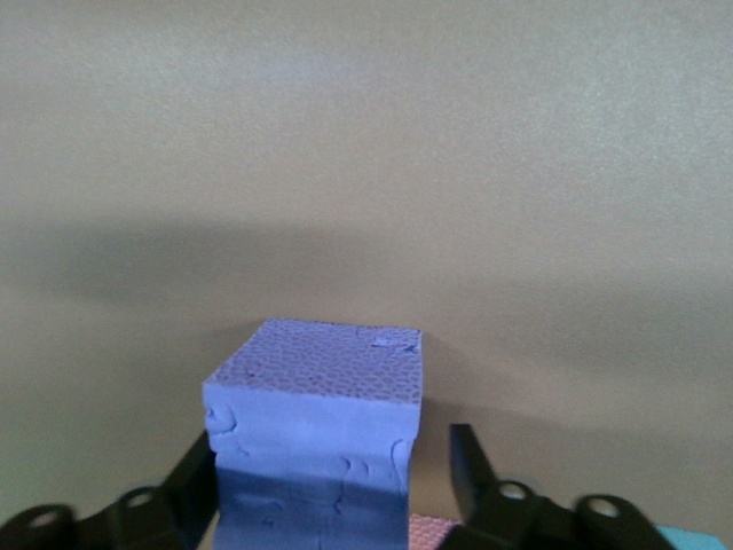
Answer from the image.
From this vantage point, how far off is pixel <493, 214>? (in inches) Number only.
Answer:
6.3
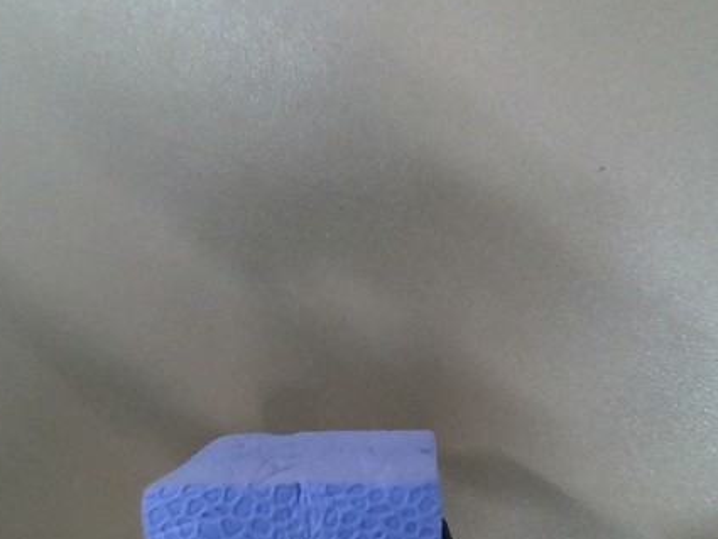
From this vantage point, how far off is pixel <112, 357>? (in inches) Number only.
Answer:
9.3
